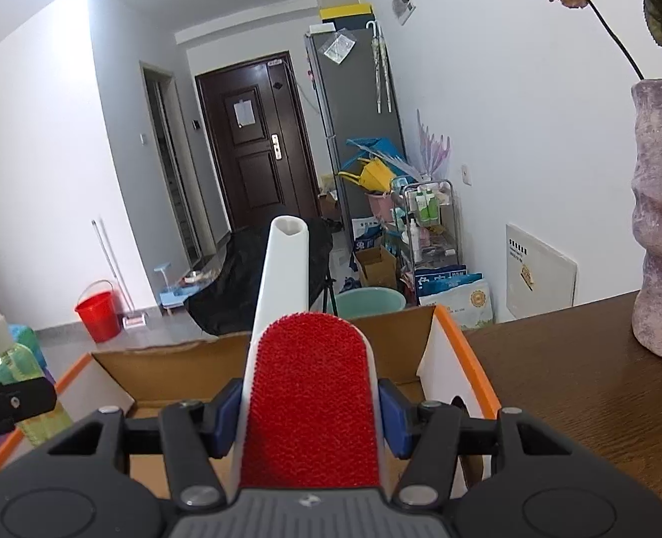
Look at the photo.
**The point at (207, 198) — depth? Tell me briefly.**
The distance between the lens and the point at (207, 198) is 3.97 m.

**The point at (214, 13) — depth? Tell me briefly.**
The distance between the lens and the point at (214, 13) is 3.29 m.

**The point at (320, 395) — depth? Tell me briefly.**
The distance between the lens and the point at (320, 395) is 0.12 m.

